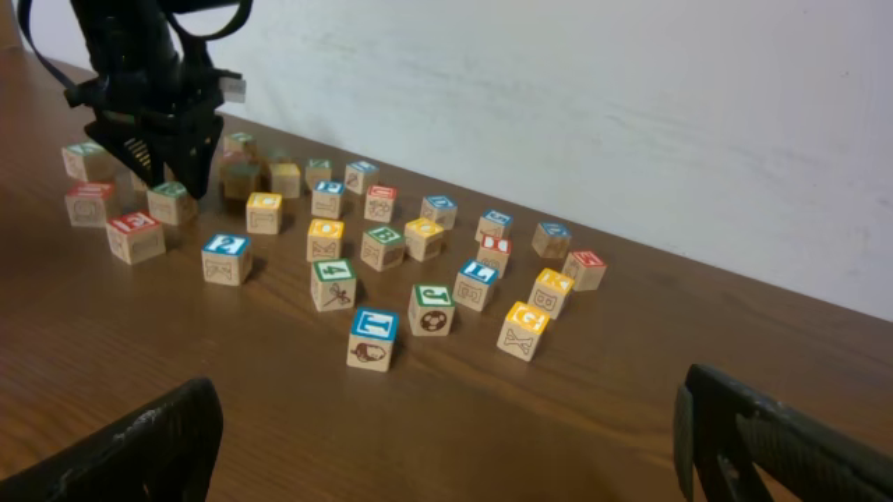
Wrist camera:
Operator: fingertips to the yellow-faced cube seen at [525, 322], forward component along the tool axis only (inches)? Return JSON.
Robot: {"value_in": 9.1}
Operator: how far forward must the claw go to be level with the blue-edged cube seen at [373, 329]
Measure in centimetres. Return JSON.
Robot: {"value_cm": 19.1}
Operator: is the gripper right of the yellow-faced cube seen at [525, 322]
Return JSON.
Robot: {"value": false}
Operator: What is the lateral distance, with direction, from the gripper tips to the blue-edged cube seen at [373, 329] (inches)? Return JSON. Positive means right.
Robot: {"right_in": -1.9}
